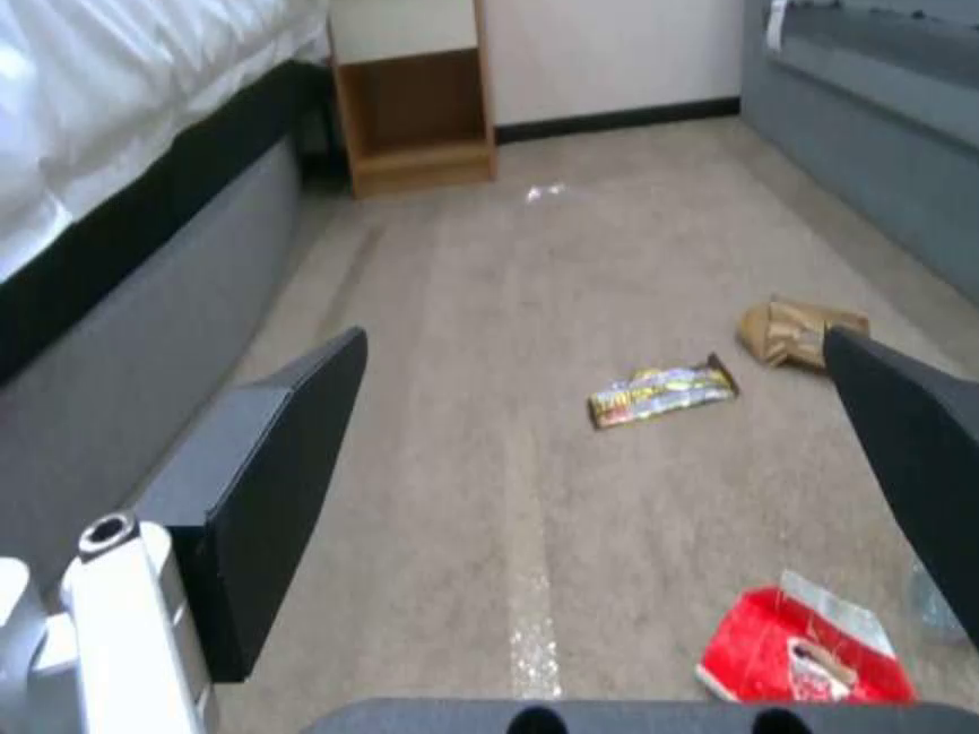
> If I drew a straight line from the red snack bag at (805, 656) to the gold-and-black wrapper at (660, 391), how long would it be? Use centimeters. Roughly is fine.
36 centimeters
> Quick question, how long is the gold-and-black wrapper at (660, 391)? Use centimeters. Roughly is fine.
20 centimeters
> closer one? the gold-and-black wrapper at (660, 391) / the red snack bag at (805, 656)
The red snack bag
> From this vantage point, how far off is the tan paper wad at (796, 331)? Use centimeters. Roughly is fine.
78 centimeters
